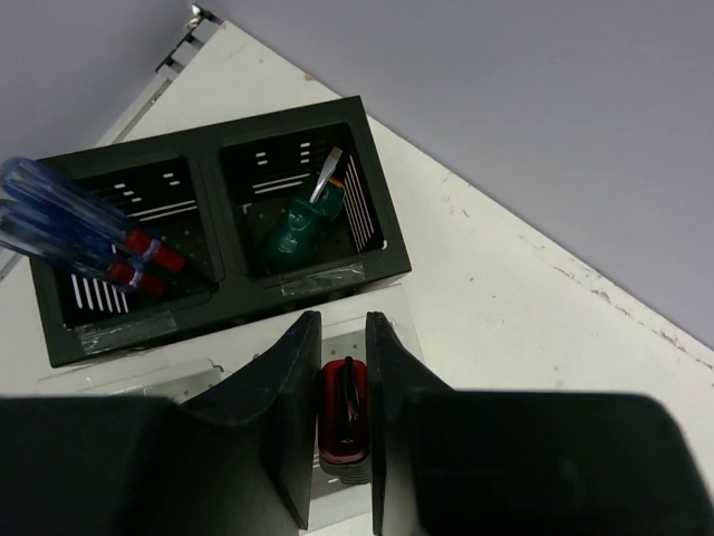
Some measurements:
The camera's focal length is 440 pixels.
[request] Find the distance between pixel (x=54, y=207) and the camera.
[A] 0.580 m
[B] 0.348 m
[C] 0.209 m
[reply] [C]
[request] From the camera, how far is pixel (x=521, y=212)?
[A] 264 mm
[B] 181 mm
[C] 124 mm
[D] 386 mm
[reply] [D]
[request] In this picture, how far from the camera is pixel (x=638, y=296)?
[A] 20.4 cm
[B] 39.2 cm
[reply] [B]
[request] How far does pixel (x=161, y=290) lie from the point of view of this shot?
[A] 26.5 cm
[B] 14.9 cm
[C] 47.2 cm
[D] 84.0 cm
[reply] [A]
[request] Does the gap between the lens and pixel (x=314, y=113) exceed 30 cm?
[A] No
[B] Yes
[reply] [A]
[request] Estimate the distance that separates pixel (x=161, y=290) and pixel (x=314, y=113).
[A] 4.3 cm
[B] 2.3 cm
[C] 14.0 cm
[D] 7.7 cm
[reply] [C]
